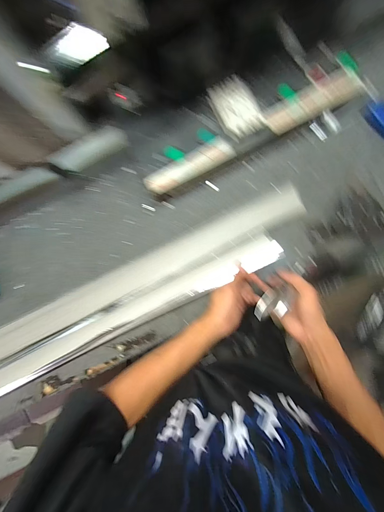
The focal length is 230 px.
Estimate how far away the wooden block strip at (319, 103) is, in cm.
43.3
